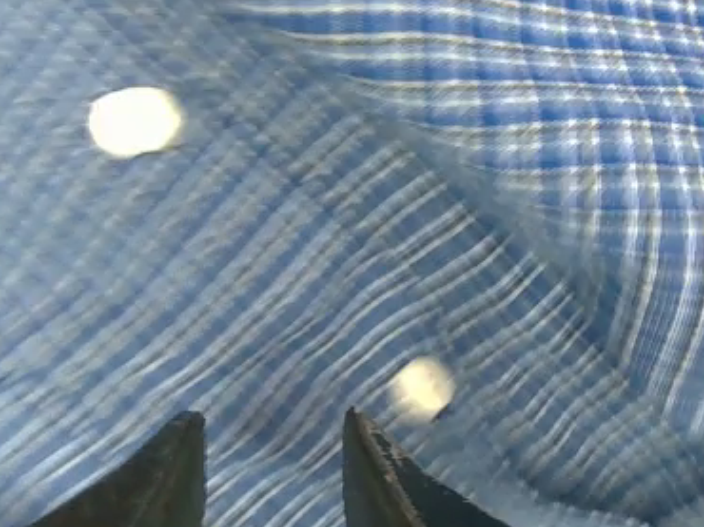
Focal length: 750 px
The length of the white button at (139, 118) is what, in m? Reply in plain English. Roughly 0.018 meters.
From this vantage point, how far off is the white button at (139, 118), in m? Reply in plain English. Roughly 0.140 meters.
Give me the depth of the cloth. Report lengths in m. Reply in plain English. 0.131 meters, roughly.
